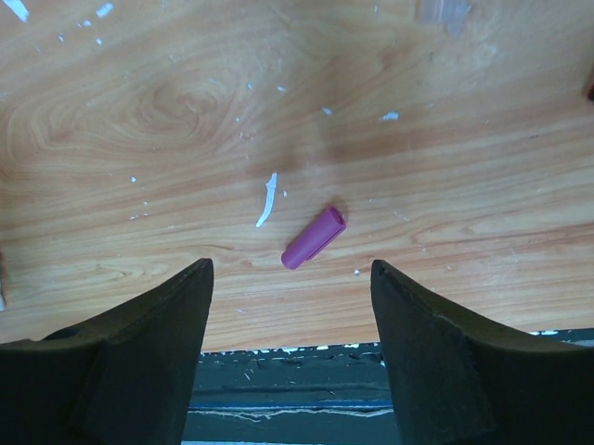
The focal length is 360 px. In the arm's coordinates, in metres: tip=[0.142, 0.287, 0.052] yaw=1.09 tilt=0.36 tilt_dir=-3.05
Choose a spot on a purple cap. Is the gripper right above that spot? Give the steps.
Purple cap: at (329, 224)
Going straight down, the gripper lands at: (297, 215)
Gap right in the image ≈ 0.017 m
Gap up in the image ≈ 0.002 m
Image right, in the arm's axes = (cos(yaw), sin(yaw)) = (cos(1.09), sin(1.09)) = (0.462, 0.887)
Image up, in the arm's axes = (-sin(yaw), cos(yaw)) = (-0.887, 0.462)
Move = gap right × image right + gap up × image up = 0.017 × (0.462, 0.887) + 0.002 × (-0.887, 0.462) = (0.006, 0.016) m
Goal = tip + move = (0.142, 0.287) + (0.006, 0.016) = (0.148, 0.303) m
Distance to move = √(0.006² + 0.016²) = 0.017 m
Lined up (within 0.02 m)? 0.017 < 0.02, so yes
